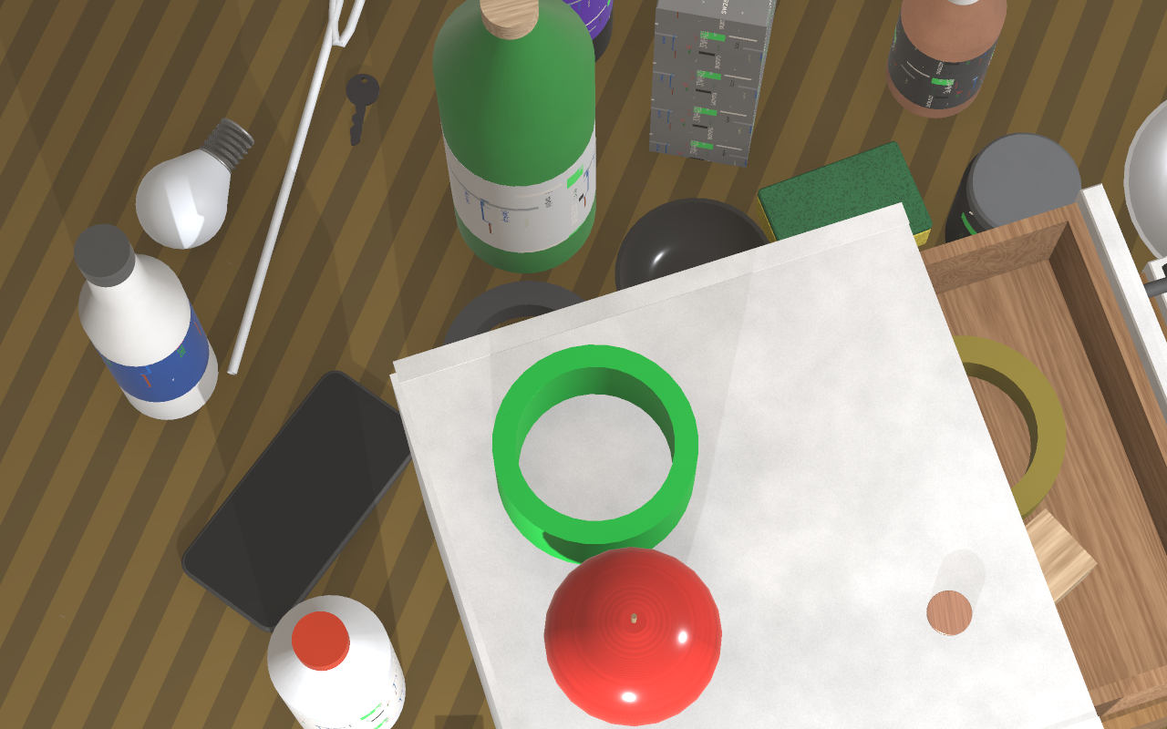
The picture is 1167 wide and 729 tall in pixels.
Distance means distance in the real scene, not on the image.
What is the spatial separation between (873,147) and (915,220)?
0.239 feet

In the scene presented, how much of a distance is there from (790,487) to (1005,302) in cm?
19.7

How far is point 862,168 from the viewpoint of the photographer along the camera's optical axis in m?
1.638

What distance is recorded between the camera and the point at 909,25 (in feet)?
5.208

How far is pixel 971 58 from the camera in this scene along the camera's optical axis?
5.236 ft

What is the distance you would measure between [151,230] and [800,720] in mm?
562

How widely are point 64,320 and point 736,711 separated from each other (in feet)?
1.872

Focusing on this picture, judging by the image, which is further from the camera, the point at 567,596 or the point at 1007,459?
the point at 1007,459

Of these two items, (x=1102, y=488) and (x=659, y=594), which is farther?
(x=1102, y=488)

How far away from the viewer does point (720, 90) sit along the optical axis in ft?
5.125

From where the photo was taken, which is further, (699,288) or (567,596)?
(699,288)

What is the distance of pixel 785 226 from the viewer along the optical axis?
1.627 m

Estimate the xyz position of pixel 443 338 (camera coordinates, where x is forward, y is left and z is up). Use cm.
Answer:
(164.4, 8.6, 1.6)

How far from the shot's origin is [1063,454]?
4.553ft

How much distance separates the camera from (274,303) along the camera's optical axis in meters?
1.651

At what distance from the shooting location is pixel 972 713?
4.210 ft

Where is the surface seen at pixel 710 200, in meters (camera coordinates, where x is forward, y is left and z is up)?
(1.637, -0.078, 0.100)
